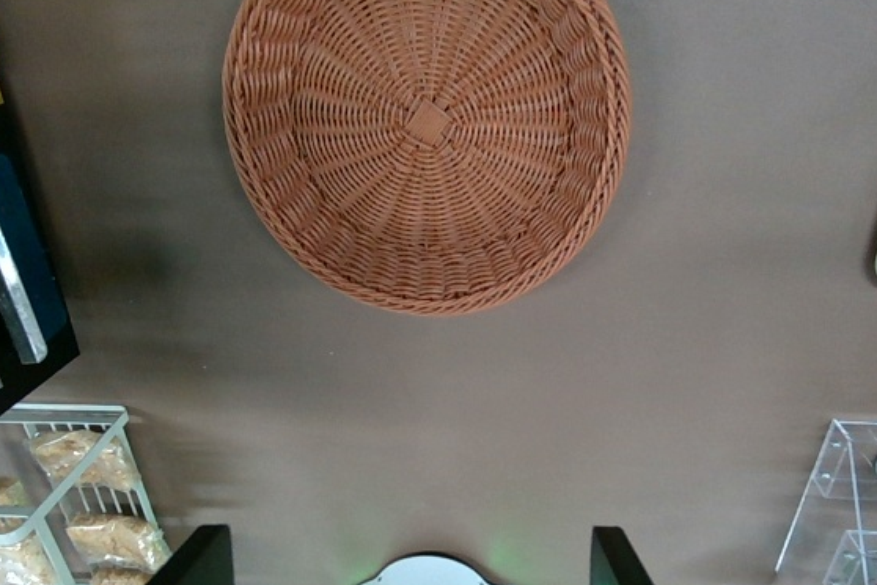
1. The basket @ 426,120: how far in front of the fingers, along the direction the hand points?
34.0 cm.
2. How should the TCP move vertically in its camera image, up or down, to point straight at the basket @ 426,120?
Up.
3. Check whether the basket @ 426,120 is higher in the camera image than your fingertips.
Yes.
